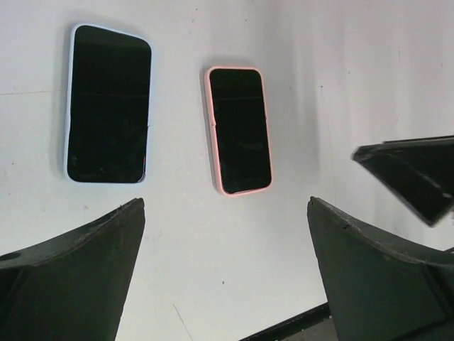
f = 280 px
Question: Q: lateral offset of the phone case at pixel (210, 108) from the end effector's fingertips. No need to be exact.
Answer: left 2 centimeters

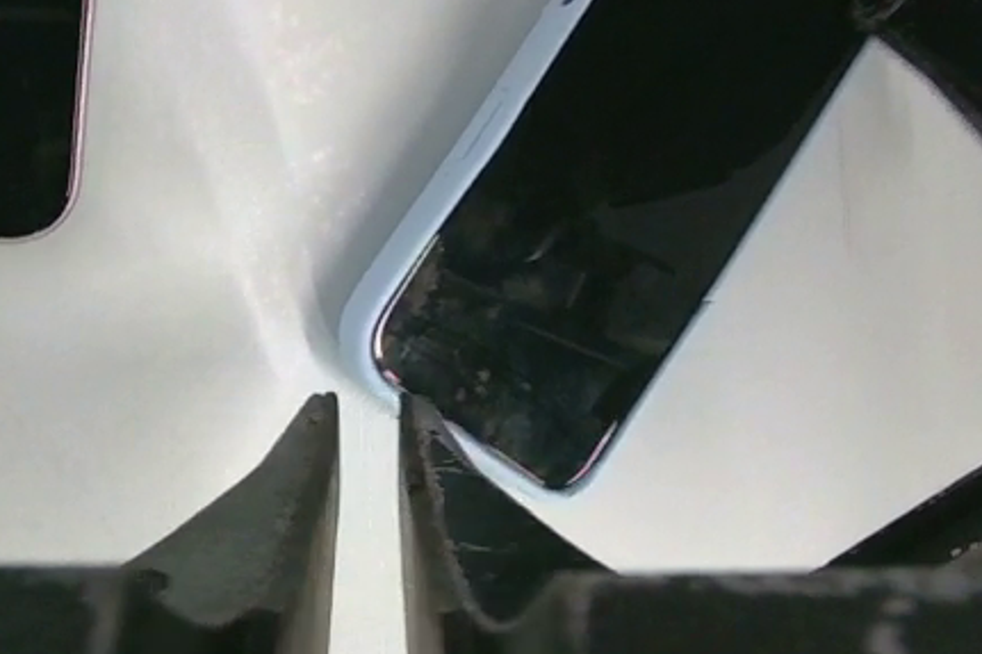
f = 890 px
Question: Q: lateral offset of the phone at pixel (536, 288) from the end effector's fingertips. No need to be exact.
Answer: right 4 centimeters

